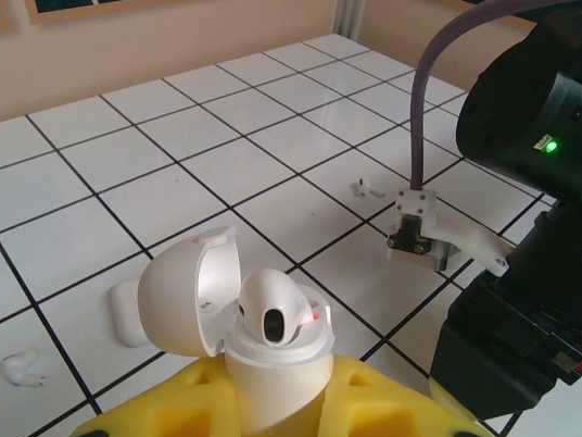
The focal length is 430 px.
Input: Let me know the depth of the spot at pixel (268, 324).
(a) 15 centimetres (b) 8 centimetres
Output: b
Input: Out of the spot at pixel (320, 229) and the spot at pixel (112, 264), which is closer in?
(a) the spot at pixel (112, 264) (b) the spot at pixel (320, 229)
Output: a
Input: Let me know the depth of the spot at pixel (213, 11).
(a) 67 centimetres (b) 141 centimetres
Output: a
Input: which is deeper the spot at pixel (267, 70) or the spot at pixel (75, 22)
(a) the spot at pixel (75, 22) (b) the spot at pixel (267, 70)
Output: b
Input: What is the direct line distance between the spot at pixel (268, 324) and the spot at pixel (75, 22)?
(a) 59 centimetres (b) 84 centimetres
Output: a
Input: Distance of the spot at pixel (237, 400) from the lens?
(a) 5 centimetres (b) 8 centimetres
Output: b
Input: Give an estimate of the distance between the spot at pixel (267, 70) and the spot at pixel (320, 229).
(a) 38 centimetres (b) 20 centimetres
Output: a
